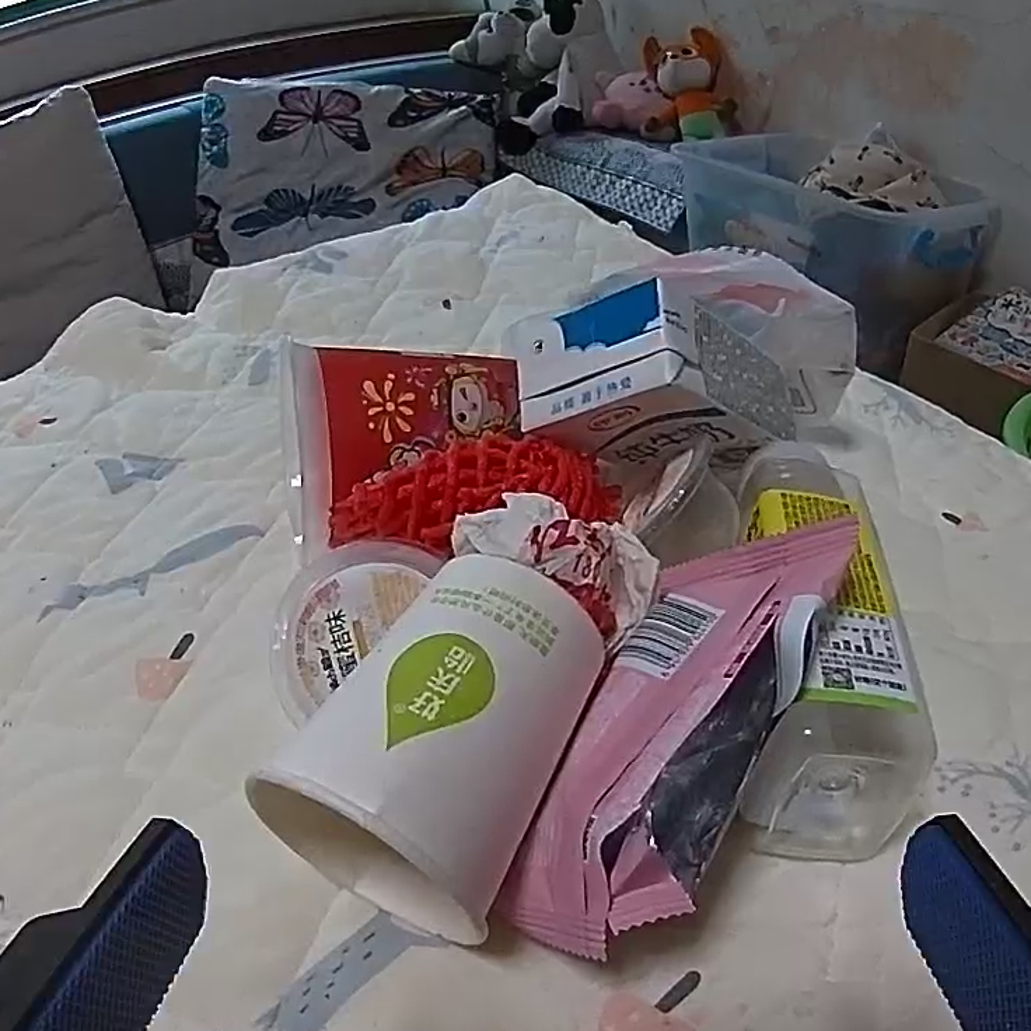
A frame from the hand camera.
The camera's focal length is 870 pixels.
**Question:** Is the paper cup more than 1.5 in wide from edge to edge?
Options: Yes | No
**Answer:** Yes

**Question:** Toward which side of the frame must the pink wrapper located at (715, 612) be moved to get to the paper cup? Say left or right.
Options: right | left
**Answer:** left

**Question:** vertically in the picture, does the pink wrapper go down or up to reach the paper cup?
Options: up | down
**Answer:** down

